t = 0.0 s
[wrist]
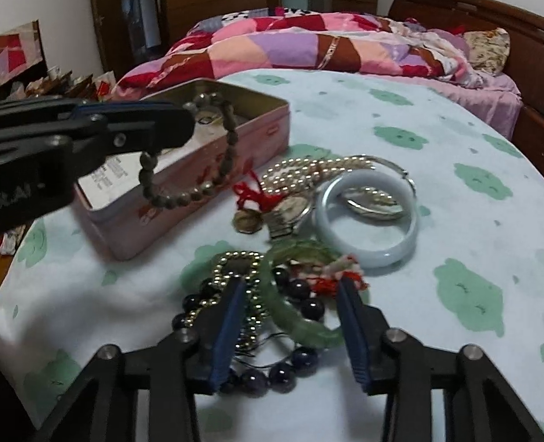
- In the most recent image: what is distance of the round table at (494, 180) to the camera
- It's roughly 209 millimeters from the lens.
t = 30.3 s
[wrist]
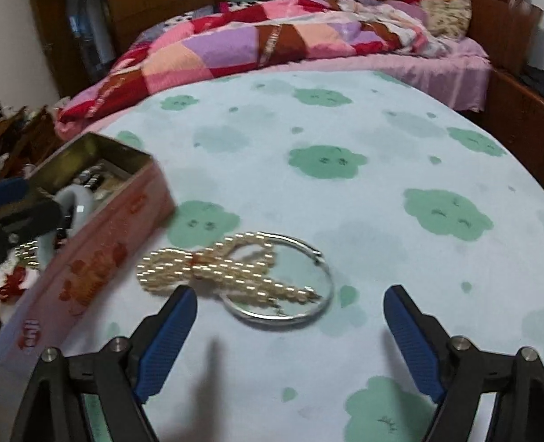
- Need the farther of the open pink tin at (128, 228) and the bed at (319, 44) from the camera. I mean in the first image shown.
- The bed is further.
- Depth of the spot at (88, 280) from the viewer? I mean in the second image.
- Its depth is about 147 millimeters.
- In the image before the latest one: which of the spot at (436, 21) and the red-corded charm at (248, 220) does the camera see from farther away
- Probably the spot at (436, 21).
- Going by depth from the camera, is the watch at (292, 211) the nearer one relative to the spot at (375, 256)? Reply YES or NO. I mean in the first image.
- NO
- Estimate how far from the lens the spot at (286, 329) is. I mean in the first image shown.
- Looks like 121 millimeters.
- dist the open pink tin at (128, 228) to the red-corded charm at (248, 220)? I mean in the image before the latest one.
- Straight line: 85 millimeters.
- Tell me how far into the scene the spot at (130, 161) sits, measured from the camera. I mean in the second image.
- About 210 millimeters from the camera.
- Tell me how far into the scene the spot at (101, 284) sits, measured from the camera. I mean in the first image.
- Maybe 149 millimeters.
